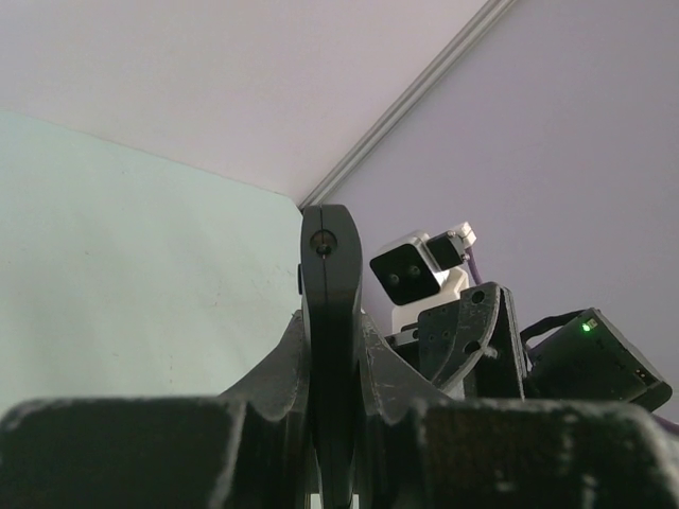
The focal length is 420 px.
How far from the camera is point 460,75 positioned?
0.84m

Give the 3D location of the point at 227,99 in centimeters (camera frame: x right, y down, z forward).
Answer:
(-18.7, -25.7, 66.7)

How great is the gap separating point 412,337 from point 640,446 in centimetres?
23.8

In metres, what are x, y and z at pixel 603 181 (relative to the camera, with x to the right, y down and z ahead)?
(0.445, -0.130, 0.703)

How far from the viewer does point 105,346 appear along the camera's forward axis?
1.307ft

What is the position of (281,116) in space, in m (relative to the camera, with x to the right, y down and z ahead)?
(-0.113, -0.261, 0.762)

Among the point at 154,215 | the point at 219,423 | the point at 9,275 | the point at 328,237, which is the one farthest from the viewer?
the point at 154,215

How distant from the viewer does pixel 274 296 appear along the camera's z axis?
65.9cm

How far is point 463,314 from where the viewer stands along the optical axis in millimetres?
220

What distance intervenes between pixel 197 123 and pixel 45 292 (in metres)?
0.38

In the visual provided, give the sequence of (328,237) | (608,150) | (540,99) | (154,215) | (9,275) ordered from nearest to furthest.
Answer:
(328,237), (9,275), (154,215), (608,150), (540,99)

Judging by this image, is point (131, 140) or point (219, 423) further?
point (131, 140)

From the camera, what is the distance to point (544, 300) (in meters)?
0.74

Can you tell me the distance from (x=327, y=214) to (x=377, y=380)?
1.53 inches

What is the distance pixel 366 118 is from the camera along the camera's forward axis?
2.917 ft

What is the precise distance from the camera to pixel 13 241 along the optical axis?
15.85 inches

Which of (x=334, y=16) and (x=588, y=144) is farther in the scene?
(x=588, y=144)

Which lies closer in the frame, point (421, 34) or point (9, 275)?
point (9, 275)

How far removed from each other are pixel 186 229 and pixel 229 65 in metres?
0.26

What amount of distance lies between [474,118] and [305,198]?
422 millimetres

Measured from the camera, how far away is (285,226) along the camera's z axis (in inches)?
33.75

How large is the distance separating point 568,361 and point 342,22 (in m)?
0.62

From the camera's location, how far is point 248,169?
2.717 feet
